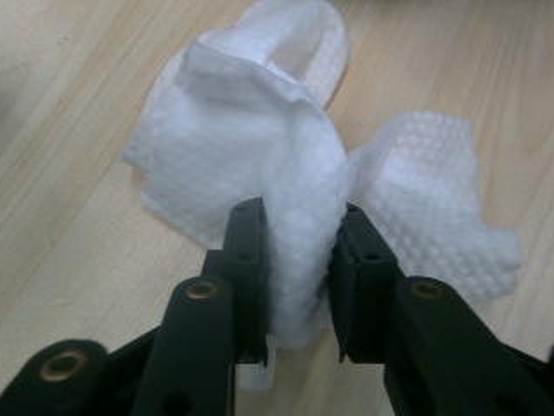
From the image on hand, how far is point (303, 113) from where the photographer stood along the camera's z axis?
0.094 meters

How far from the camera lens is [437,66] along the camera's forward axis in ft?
0.466

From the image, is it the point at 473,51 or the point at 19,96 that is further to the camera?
the point at 473,51

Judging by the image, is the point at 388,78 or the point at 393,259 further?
the point at 388,78

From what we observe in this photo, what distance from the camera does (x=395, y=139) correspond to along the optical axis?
0.351 ft

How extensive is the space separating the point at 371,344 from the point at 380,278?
0.044ft

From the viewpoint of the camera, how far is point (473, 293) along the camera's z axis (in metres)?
0.098

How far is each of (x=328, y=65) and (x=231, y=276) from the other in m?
0.085

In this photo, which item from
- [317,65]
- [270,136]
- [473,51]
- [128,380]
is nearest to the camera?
[128,380]

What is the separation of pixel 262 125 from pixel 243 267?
0.138ft

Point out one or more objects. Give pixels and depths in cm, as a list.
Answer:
- crumpled white wipe (255, 146): 9.7 cm
- table (21, 260): 10.7 cm

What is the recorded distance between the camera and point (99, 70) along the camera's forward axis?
5.06 inches

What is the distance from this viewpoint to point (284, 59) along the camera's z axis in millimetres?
110

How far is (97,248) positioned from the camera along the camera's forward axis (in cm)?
11.0

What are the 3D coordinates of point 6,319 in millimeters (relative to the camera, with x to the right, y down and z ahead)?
(-76, 32, 101)

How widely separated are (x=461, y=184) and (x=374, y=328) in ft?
0.171

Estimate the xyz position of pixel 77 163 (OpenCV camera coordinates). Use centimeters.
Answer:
(-6.4, -1.4, 11.7)

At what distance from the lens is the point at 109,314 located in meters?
0.105
